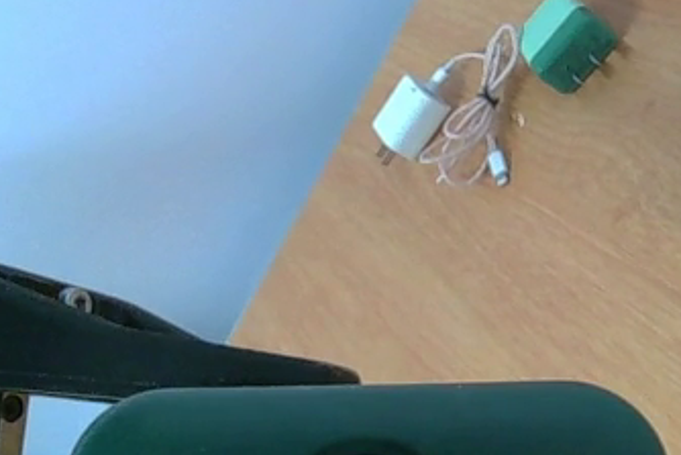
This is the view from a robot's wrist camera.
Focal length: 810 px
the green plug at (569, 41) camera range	0.416 metres
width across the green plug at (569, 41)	0.048 metres
